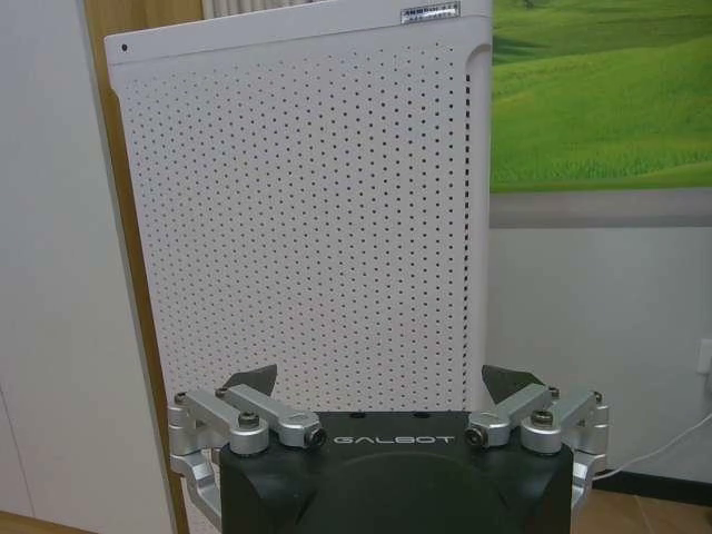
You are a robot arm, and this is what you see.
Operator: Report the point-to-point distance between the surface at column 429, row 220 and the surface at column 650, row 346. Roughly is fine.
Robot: The surface at column 650, row 346 lies at a distance from the surface at column 429, row 220 of about 31 inches.
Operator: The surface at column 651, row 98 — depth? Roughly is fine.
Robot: Looking through the camera, the surface at column 651, row 98 is about 36 inches away.
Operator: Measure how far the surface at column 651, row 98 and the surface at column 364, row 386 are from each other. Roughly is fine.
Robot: The actual distance between the surface at column 651, row 98 and the surface at column 364, row 386 is close to 33 inches.
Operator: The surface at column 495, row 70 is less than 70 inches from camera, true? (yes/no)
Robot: Yes
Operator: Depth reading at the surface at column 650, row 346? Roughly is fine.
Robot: The surface at column 650, row 346 appears at a camera distance of 41 inches.
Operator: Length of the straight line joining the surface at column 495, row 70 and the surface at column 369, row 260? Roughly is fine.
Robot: The real-world distance between the surface at column 495, row 70 and the surface at column 369, row 260 is approximately 25 inches.
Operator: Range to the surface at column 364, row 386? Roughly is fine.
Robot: The distance from the camera to the surface at column 364, row 386 is 26 inches.
